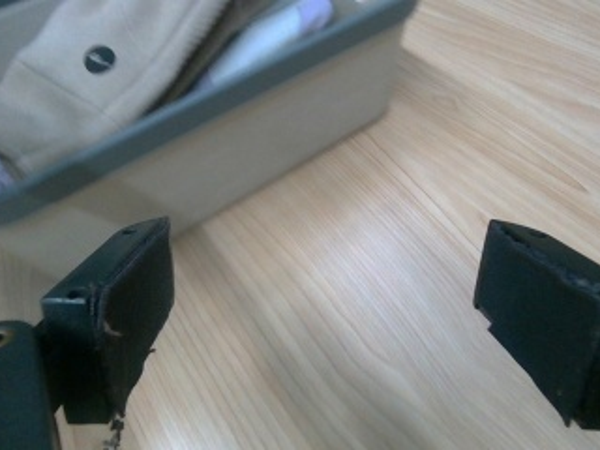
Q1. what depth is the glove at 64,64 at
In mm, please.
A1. 214 mm

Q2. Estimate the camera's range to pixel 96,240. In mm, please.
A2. 199 mm

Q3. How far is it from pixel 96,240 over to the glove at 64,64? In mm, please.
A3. 100 mm

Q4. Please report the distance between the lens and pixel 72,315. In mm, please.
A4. 61 mm

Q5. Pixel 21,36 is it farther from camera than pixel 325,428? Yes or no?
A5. Yes

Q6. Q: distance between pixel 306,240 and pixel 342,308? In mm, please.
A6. 45 mm

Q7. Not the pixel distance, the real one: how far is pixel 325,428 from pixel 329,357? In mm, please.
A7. 31 mm

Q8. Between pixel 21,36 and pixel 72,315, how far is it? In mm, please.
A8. 296 mm

